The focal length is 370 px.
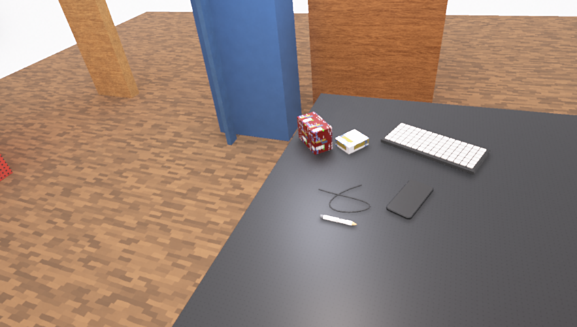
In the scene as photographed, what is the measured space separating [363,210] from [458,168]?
0.333m

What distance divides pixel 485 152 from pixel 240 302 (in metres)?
0.840

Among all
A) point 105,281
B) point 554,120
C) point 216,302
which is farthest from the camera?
point 105,281

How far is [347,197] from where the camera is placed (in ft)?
3.418

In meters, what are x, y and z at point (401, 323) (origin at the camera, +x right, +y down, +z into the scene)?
(0.225, 0.318, 0.738)

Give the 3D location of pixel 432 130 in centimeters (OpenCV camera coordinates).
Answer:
(49.2, -11.3, 127.2)

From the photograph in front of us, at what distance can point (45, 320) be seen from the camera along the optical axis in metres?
1.724

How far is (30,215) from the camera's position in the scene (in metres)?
2.331

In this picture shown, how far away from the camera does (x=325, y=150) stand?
122.7 centimetres

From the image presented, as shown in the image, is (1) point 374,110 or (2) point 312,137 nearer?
(2) point 312,137

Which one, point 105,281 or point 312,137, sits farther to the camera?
point 105,281

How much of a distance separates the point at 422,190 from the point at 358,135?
0.989 feet

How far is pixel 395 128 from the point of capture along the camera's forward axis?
1272 millimetres

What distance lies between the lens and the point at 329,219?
0.973 metres

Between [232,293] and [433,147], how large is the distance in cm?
75.6

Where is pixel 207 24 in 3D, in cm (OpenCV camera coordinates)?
(-49.3, -84.3, 225.5)

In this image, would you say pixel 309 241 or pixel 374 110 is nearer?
pixel 309 241

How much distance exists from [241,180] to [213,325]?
167.1 centimetres

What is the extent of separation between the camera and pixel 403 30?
2.323m

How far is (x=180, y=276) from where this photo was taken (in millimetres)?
1857

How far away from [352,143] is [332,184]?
0.184 metres

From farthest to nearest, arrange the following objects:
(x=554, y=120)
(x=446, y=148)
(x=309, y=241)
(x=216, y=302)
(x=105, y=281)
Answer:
(x=105, y=281), (x=554, y=120), (x=446, y=148), (x=309, y=241), (x=216, y=302)

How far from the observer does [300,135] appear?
129.0 centimetres
